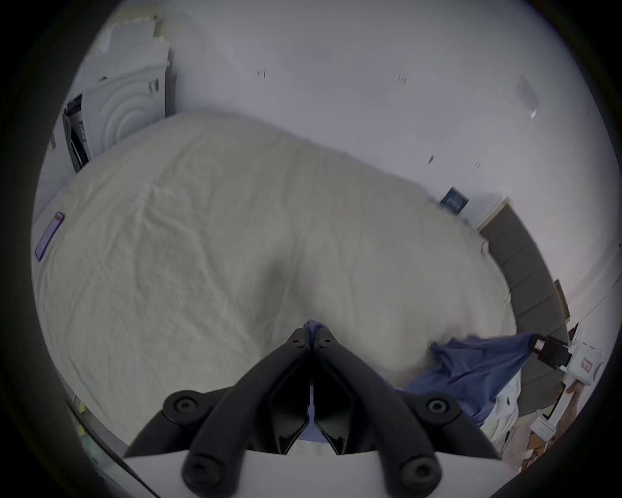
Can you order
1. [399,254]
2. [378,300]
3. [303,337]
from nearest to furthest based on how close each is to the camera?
[303,337] → [378,300] → [399,254]

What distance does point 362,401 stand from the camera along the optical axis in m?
0.05

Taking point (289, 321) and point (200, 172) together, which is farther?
point (200, 172)

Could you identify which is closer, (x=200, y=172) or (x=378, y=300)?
(x=378, y=300)

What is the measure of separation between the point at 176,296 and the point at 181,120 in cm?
89.5

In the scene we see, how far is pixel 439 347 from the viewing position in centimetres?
32.7

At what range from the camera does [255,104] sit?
74.8 cm

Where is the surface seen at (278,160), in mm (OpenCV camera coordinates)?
(-111, -303, 568)

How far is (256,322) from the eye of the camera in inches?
10.63

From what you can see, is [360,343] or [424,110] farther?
[424,110]

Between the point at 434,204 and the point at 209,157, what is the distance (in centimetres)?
104.3

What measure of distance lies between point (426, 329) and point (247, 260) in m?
0.43

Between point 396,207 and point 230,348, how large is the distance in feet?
2.18

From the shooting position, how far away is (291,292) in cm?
31.8

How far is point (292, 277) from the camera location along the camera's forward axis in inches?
13.15

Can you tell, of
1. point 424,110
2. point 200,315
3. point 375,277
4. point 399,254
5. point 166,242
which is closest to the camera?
point 200,315

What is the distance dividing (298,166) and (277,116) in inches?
19.26

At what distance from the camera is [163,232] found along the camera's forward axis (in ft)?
0.96

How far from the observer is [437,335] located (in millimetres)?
354

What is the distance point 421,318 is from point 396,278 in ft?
0.40

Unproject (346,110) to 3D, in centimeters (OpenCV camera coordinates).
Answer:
(16.6, -66.9, 71.1)

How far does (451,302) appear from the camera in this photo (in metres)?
0.43

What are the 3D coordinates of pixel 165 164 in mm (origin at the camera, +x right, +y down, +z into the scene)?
(-439, -257, 397)
